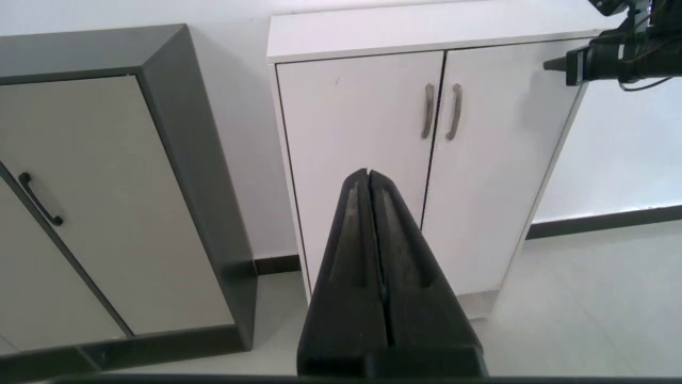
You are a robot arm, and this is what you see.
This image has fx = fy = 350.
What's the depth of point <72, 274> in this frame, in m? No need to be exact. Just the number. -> 0.60
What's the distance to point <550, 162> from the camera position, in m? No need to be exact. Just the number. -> 0.59
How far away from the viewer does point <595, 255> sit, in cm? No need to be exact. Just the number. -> 99
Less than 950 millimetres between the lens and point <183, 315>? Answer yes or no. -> Yes
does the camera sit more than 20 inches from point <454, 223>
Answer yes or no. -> Yes
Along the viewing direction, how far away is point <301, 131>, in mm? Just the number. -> 498
